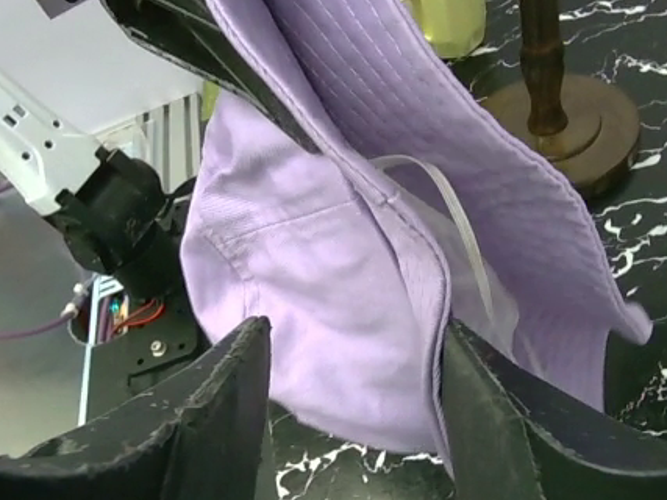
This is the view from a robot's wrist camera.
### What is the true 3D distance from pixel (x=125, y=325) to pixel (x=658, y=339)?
approx. 451 millimetres

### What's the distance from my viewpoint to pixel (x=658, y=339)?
approx. 412 millimetres

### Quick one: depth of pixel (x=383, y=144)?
approx. 162 millimetres

